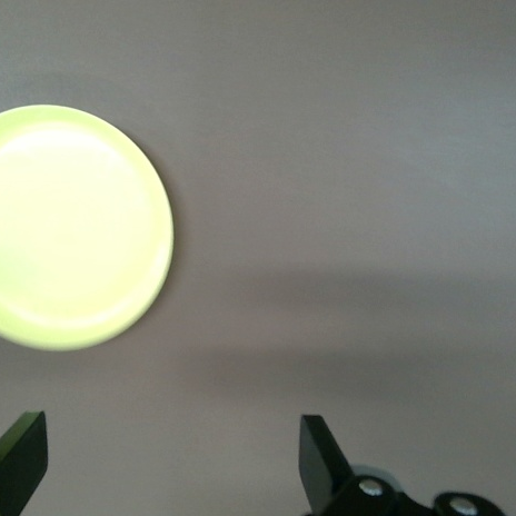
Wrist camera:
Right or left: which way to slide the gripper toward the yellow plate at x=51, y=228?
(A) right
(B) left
B

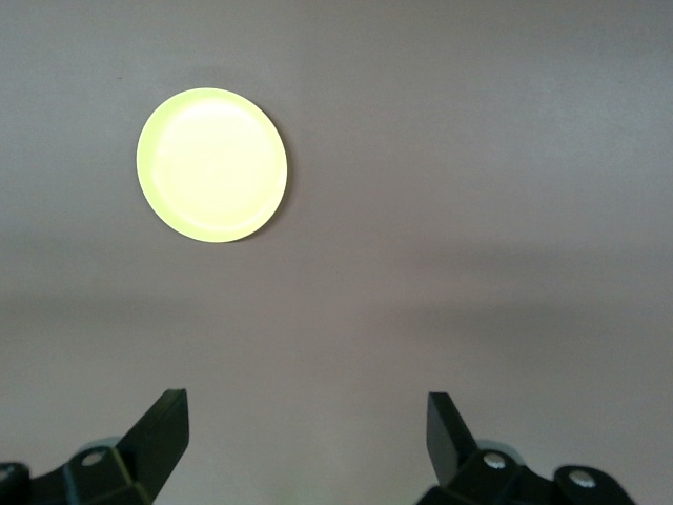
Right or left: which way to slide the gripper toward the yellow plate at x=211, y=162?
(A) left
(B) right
A

